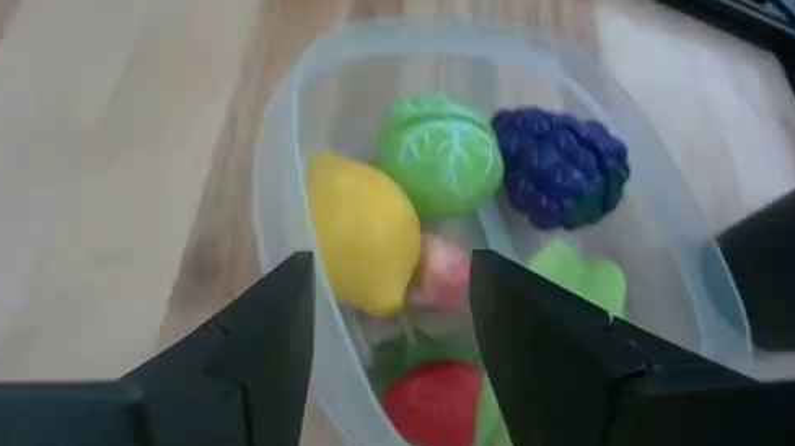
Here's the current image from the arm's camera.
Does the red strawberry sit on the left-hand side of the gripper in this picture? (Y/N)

N

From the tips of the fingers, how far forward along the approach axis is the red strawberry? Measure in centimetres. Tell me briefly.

I'd say 2.9 cm.

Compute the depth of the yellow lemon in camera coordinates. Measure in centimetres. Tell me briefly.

Maybe 16.4 cm.

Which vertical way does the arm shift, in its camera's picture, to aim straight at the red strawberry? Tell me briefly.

Shift down, then it points at the red strawberry.

